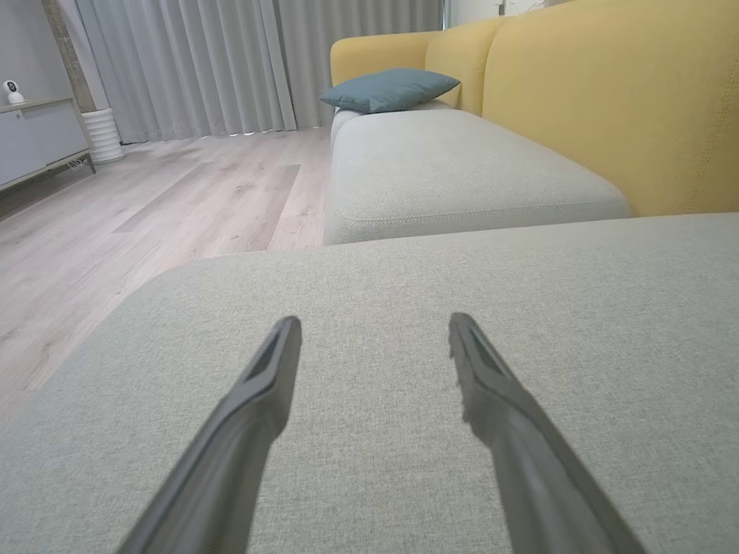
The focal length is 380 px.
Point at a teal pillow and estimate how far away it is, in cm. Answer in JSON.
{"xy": [395, 89], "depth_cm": 157.9}
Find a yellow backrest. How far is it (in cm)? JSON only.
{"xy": [697, 97], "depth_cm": 56.0}
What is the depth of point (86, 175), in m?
2.531
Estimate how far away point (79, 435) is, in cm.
25.7
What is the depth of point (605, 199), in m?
0.662
